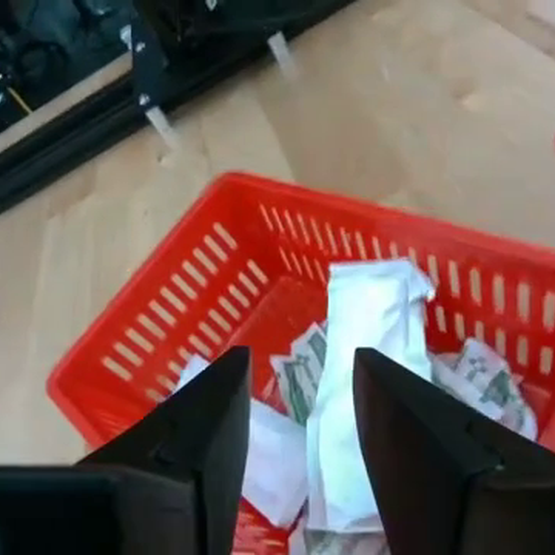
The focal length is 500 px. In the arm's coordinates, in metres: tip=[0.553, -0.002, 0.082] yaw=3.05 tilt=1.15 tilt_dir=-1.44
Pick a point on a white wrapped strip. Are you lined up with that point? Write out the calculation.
White wrapped strip: at (341, 424)
Going straight down, the gripper lands at: (403, 491)
Gap right in the picture ~ -0.010 m
Gap up in the picture ~ 0.014 m
Picture right, in the arm's axes = (cos(yaw), sin(yaw)) = (cos(3.05), sin(3.05)) = (-0.996, 0.091)
Picture up, in the arm's axes = (-sin(yaw), cos(yaw)) = (-0.091, -0.996)
Move = gap right * picture right + gap up * picture up = -0.010 * (-0.996, 0.091) + 0.014 * (-0.091, -0.996) = (0.009, -0.015) m
Goal = tip + move = (0.553, -0.002) + (0.009, -0.015) = (0.562, -0.017) m
Distance to move = sqrt(0.009**2 + (-0.015)**2) = 0.017 m
Lined up (within 0.02 m)? 0.017 < 0.02, so yes
